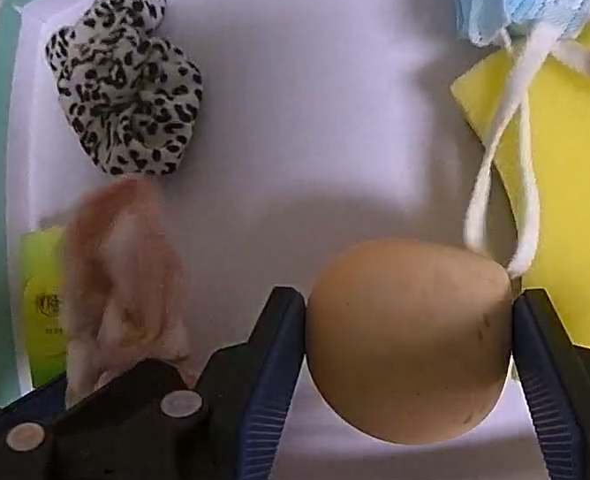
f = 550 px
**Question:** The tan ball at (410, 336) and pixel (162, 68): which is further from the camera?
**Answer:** That's pixel (162, 68).

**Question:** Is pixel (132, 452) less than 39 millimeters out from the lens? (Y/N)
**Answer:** N

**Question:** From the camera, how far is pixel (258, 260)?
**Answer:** 191 millimeters or so.

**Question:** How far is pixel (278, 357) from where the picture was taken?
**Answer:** That's 105 millimeters.

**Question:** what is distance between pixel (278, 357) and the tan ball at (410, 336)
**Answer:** Somewhere around 30 millimeters.

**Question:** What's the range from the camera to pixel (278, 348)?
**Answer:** It's roughly 107 millimeters from the lens.

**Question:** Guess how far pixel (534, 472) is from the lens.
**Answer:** Somewhere near 148 millimeters.

